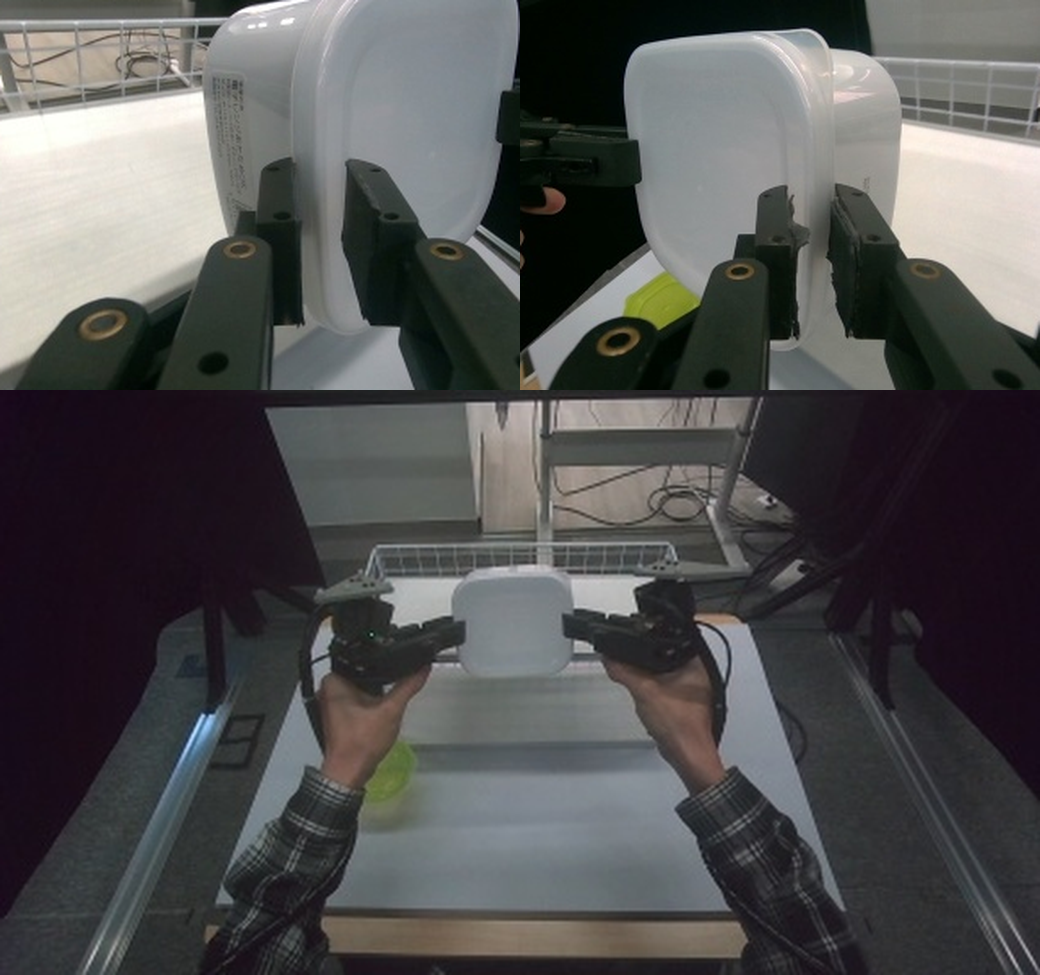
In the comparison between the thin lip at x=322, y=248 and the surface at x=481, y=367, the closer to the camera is the surface at x=481, y=367.
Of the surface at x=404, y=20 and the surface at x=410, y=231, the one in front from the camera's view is the surface at x=410, y=231.
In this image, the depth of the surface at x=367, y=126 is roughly 6 inches.
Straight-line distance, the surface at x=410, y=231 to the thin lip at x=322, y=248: 2 inches.
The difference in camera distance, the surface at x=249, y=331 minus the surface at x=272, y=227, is -1 inch.
